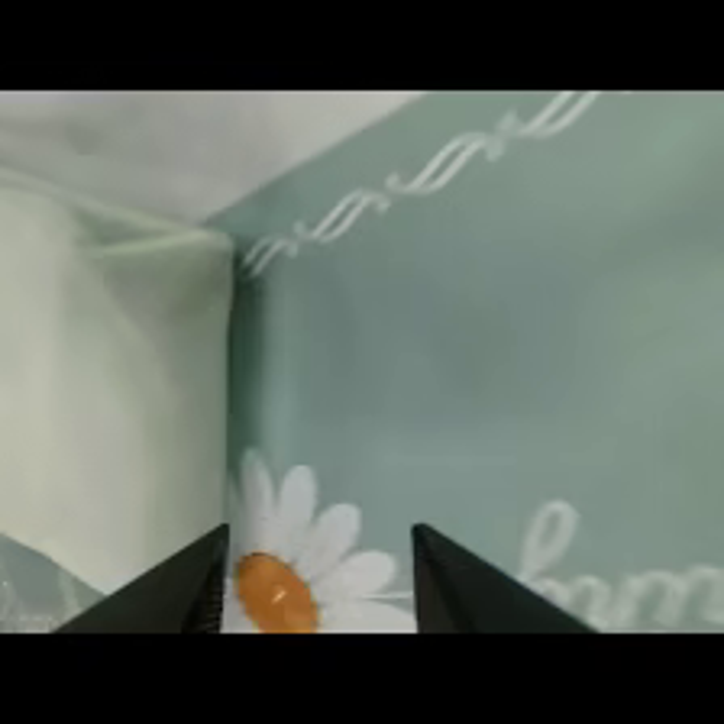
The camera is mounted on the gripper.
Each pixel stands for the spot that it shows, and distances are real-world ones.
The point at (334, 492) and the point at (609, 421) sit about 9.7 centimeters from each other.
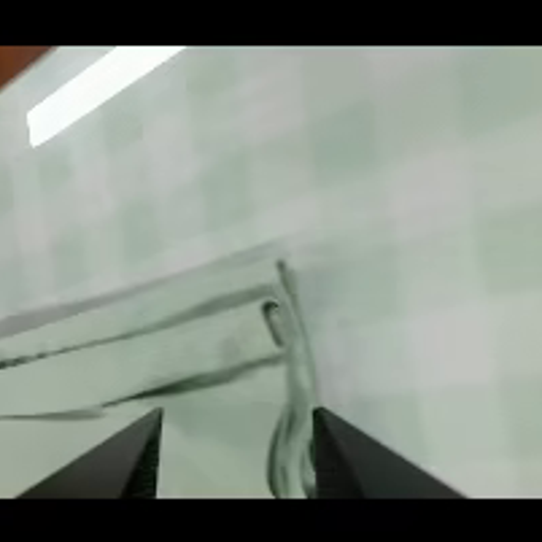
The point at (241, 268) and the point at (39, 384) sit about 22.1 centimeters from each other.
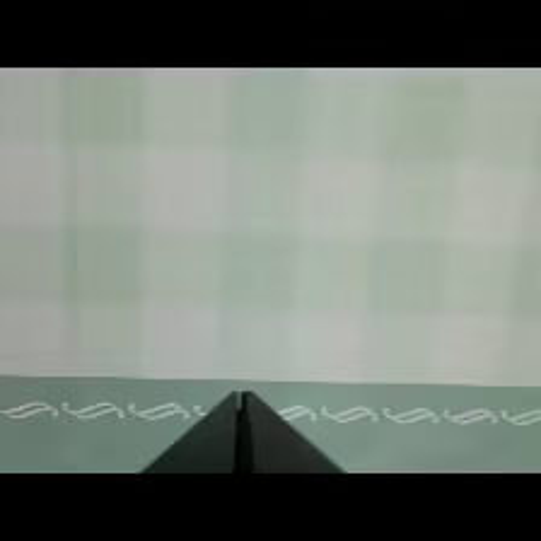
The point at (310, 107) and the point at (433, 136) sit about 6.8 centimeters from each other.
